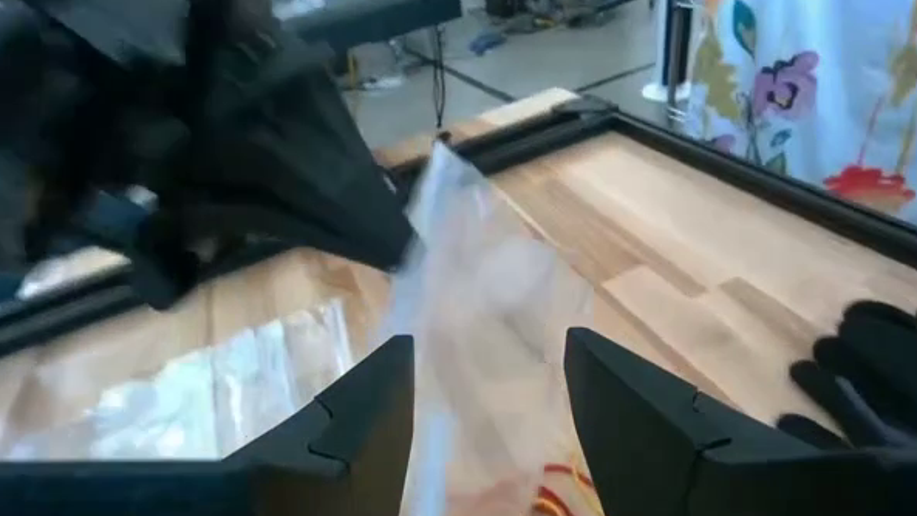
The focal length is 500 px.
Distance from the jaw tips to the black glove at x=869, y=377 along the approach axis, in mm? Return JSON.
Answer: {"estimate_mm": 138}
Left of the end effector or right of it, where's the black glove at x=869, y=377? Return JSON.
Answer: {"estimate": "right"}
